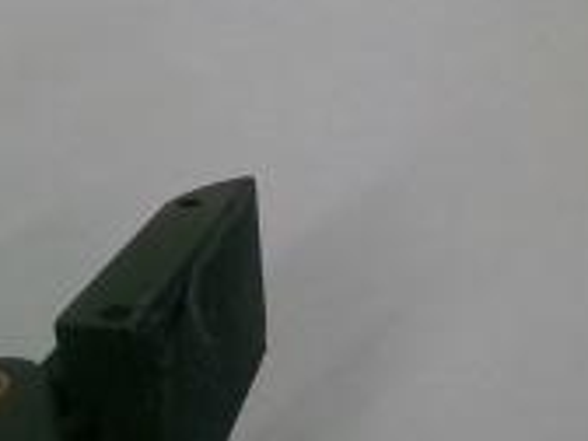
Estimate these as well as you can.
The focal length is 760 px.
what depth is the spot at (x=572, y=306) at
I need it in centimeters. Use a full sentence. The spot at (x=572, y=306) is at a depth of 18.1 centimeters.
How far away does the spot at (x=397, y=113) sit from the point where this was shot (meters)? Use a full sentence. In camera coordinates, the spot at (x=397, y=113) has a depth of 0.201 meters.
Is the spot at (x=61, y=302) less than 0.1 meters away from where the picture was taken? No.
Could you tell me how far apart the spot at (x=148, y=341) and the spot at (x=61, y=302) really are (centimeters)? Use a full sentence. The spot at (x=148, y=341) and the spot at (x=61, y=302) sit about 9.3 centimeters from each other.
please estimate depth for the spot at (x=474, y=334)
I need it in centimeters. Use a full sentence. The range from the camera to the spot at (x=474, y=334) is 17.3 centimeters.
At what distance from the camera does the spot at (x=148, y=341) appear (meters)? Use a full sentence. The distance from the camera to the spot at (x=148, y=341) is 0.073 meters.
